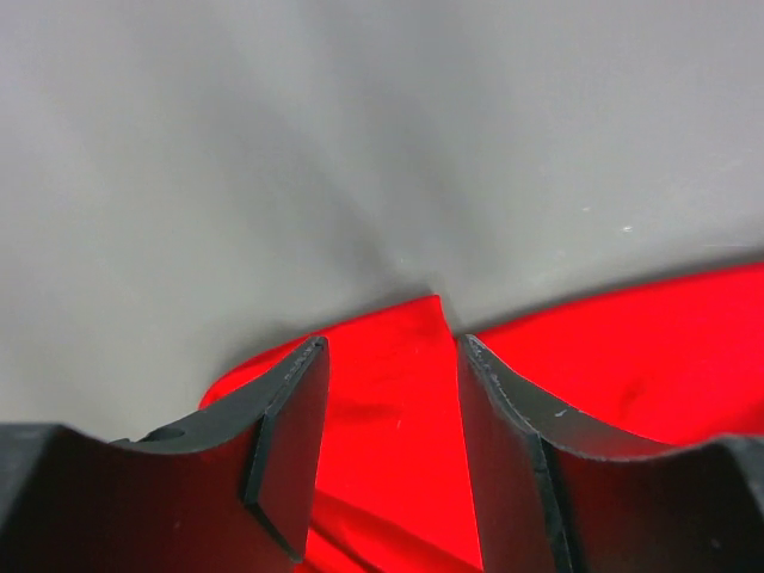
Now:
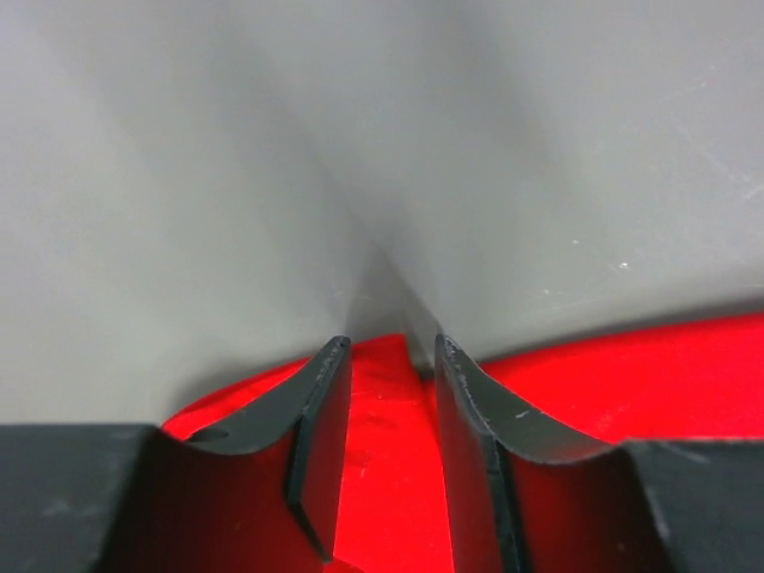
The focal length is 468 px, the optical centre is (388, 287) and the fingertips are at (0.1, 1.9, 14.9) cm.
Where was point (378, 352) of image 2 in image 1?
[413, 311]
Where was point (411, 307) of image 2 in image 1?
[445, 270]
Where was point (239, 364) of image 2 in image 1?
[286, 327]
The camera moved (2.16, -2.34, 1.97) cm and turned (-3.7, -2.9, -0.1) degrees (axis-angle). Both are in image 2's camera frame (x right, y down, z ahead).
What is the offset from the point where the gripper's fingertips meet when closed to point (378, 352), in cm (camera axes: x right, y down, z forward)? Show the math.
Same point in image 1: (413, 311)
Lens distortion: small
Corrected for the turn = (413, 311) rotated by (3.7, 2.9, 0.1) degrees = (437, 281)
Disparity in y = 281 − 352 = -71 px
Pixels from centre = 281 − 287 = -6 px
Depth = (focal length × move down − pixels from centre × move ahead) ÷ disparity = (468 × (-2.34) − (-6) × 1.97) ÷ (-71) = (-1095.12 − (-11.82)) ÷ (-71) = -1083.3 ÷ (-71) = 15.3 cm
Right of the camera = (x − centre x) × depth ÷ focal length = (378 − 388) × 15.3 ÷ 468 = -0.3 cm
Down from the camera = (y − centre y) × depth ÷ focal length = (352 − 287) × 15.3 ÷ 468 = 2.1 cm
Offset = (right, down, depth) − fingertips = (-0.3, 2.1, 15.3) − (0.1, 1.9, 14.9) = (-0.4, 0.2, 0.4) cm
Would closing now pinch that exact spot? yes
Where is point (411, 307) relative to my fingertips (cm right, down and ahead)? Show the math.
Same point in image 1: (445, 270)
Lens distortion: small
Corrected for the turn = (445, 270) rotated by (3.7, 2.9, 0.1) degrees = (470, 239)
Disparity in y = 239 − 307 = -68 px
Pixels from centre = 239 − 287 = -48 px
Depth = (focal length × move down − pixels from centre × move ahead) ÷ disparity = (468 × (-2.34) − (-48) × 1.97) ÷ (-68) = (-1095.12 − (-94.56)) ÷ (-68) = -1000.56 ÷ (-68) = 14.7 cm
Right of the camera = (x − centre x) × depth ÷ focal length = (411 − 388) × 14.7 ÷ 468 = 0.7 cm
Down from the camera = (y − centre y) × depth ÷ focal length = (307 − 287) × 14.7 ÷ 468 = 0.6 cm
Offset = (right, down, depth) − fingertips = (0.7, 0.6, 14.7) − (0.1, 1.9, 14.9) = (0.6, -1.3, -0.2) cm
Would closing now pinch that exact spot? maybe
